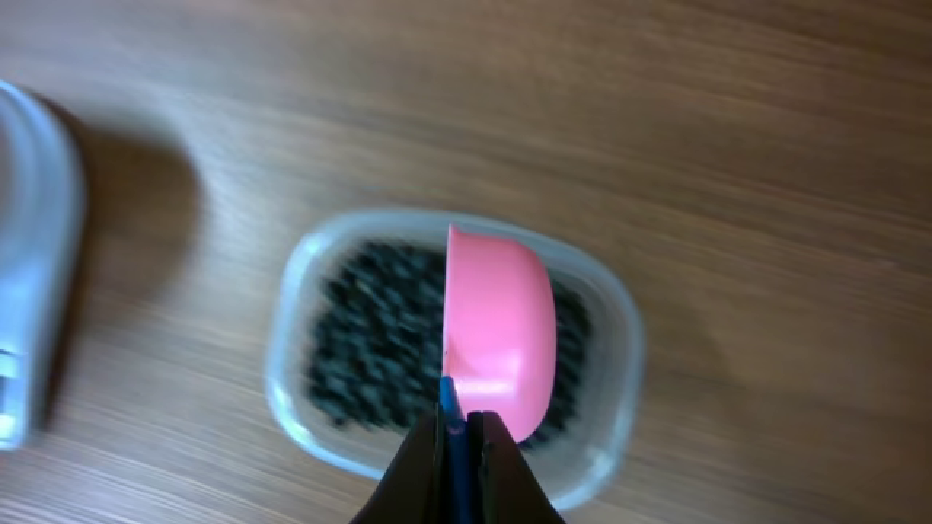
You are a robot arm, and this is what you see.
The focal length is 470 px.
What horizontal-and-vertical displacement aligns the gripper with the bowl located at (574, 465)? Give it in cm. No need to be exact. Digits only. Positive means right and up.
[5, -10]

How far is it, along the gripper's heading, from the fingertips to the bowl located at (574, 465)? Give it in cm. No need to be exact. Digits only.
8

